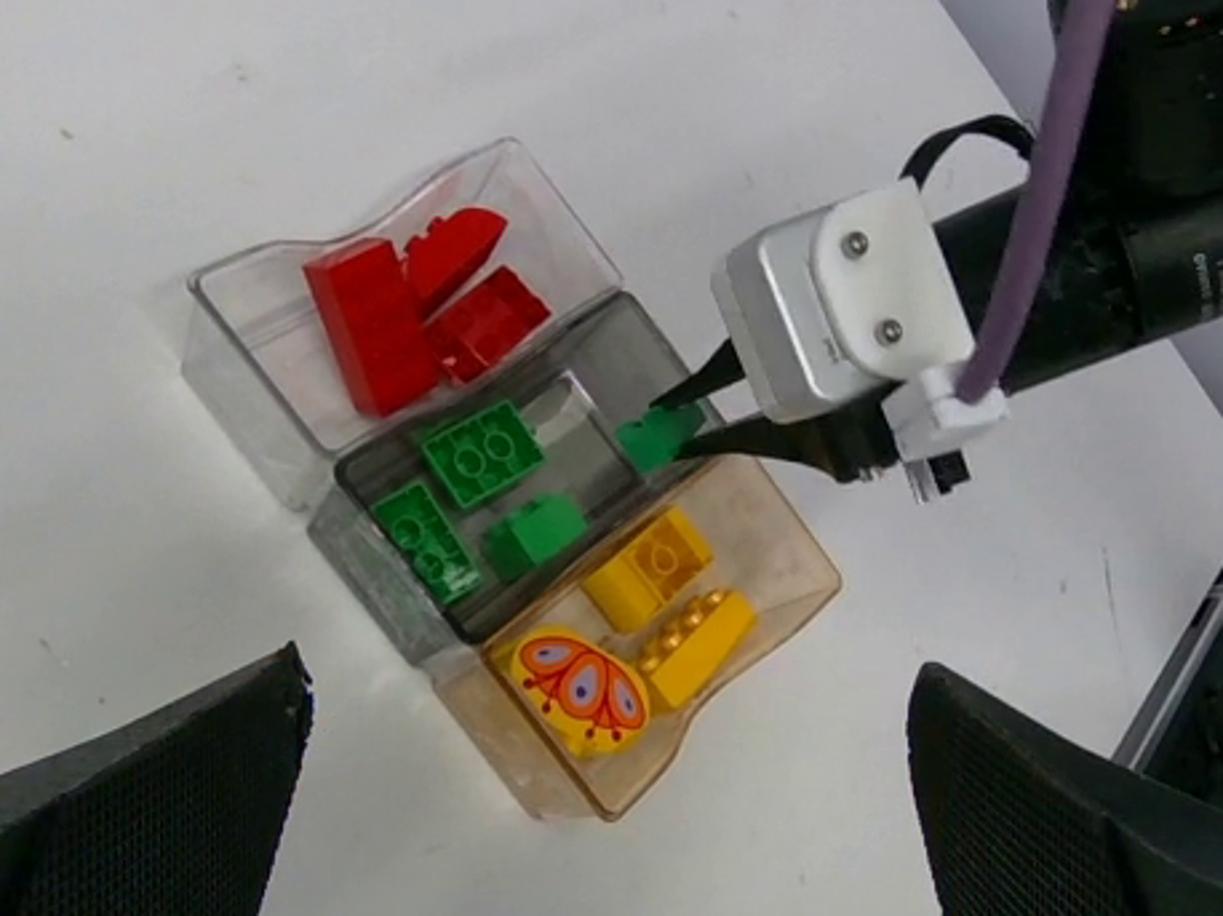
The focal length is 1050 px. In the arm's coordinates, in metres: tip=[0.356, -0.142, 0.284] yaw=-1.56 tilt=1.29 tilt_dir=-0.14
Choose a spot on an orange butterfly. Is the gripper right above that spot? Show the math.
Orange butterfly: at (583, 682)
Spot straight below the gripper: (263, 843)
Gap right in the picture ≈ 0.109 m
Gap up in the picture ≈ 0.067 m
Picture right, in the arm's axes = (cos(yaw), sin(yaw)) = (cos(-1.56), sin(-1.56)) = (0.011, -1.000)
Picture up, in the arm's axes = (-sin(yaw), cos(yaw)) = (1.000, 0.011)
Move = gap right · picture right + gap up · picture up = 0.109 · (0.011, -1.000) + 0.067 · (1.000, 0.011) = (0.068, -0.108) m
Goal = tip + move = (0.356, -0.142) + (0.068, -0.108) = (0.424, -0.250) m
Distance to move = √(0.068² + (-0.108)²) = 0.128 m
Lined up (within 0.02 m)? 0.128 ≥ 0.02, so no
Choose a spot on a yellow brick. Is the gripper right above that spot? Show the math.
Yellow brick: at (631, 588)
Spot straight below the gripper: (263, 843)
Gap right in the picture ≈ 0.137 m
Gap up in the picture ≈ 0.116 m
Picture right, in the arm's axes = (cos(yaw), sin(yaw)) = (cos(-1.56), sin(-1.56)) = (0.011, -1.000)
Picture up, in the arm's axes = (-sin(yaw), cos(yaw)) = (1.000, 0.011)
Move = gap right · picture right + gap up · picture up = 0.137 · (0.011, -1.000) + 0.116 · (1.000, 0.011) = (0.118, -0.136) m
Goal = tip + move = (0.356, -0.142) + (0.118, -0.136) = (0.474, -0.278) m
Distance to move = √(0.118² + (-0.136)²) = 0.180 m
Lined up (within 0.02 m)? 0.180 ≥ 0.02, so no
